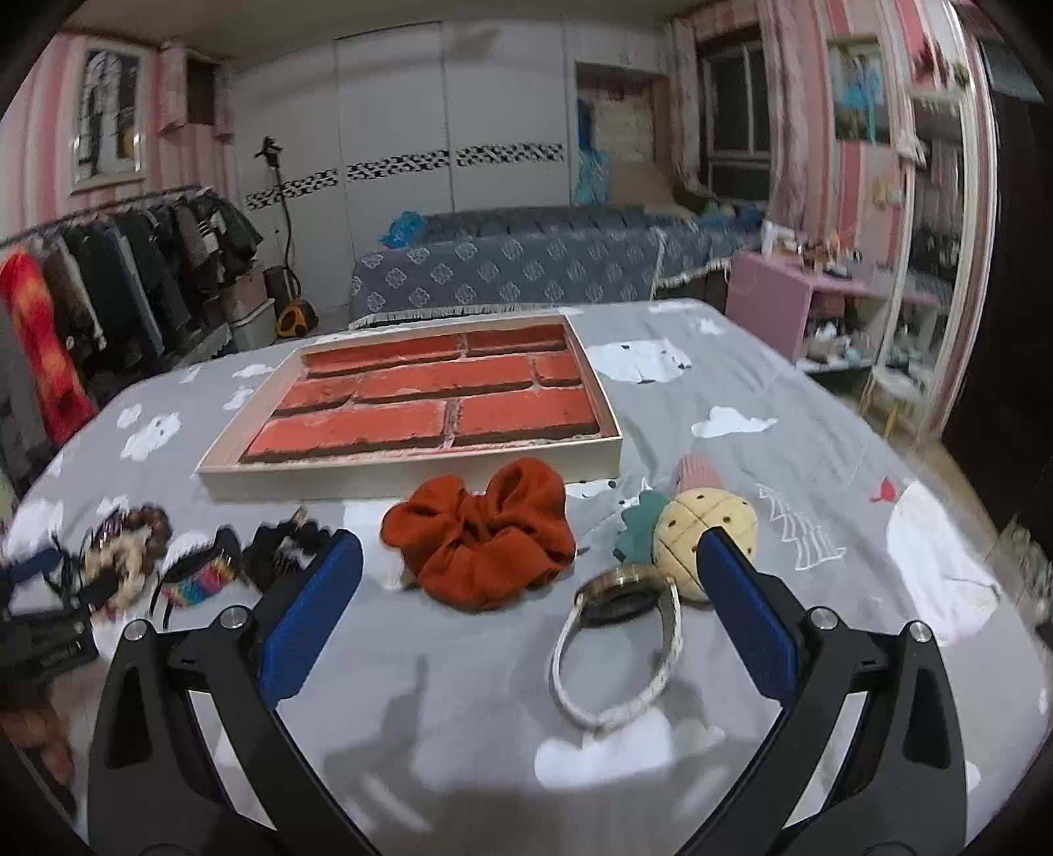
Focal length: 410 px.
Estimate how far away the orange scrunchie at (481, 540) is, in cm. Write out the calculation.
True size ≈ 8.6 cm
Edge pixels: (402, 557), (567, 520)
Size in pixels = √((567 − 402)² + (557 − 520)²) = 169 px
Depth = focal length × true size ÷ size in pixels = 410 × 8.6 ÷ 169 = 20.9 cm
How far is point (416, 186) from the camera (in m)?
2.916
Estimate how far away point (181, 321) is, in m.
1.368
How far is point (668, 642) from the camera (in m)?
0.155
